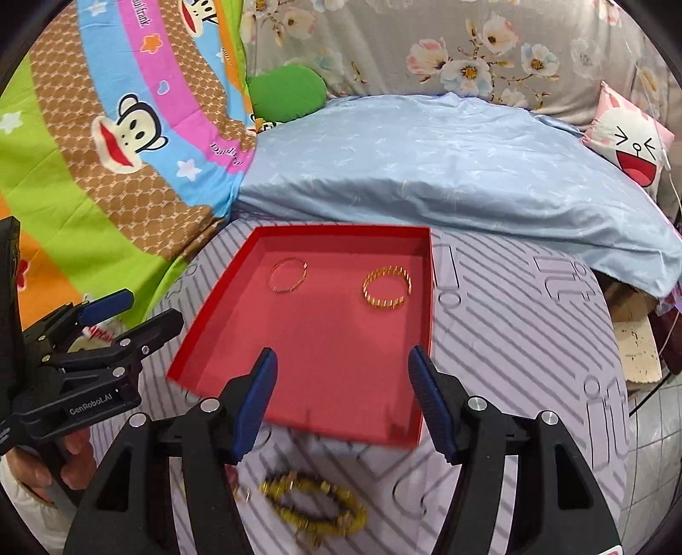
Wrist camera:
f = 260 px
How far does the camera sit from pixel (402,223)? 46.2 centimetres
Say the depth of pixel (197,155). 49.2 centimetres
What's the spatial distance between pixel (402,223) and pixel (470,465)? 44.9 centimetres
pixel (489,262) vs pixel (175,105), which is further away pixel (175,105)
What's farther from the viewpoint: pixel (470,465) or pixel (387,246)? pixel (387,246)
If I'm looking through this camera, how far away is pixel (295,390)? 23.9 centimetres
